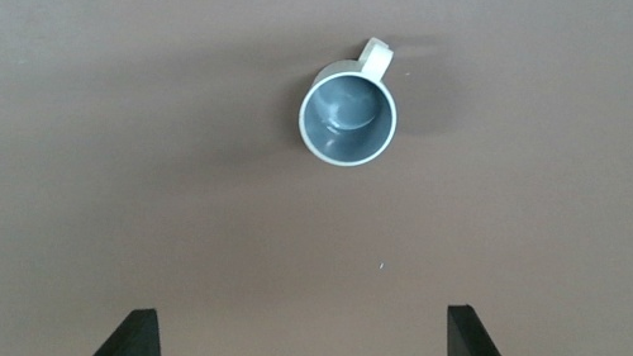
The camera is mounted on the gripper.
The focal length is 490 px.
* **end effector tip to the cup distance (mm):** 355
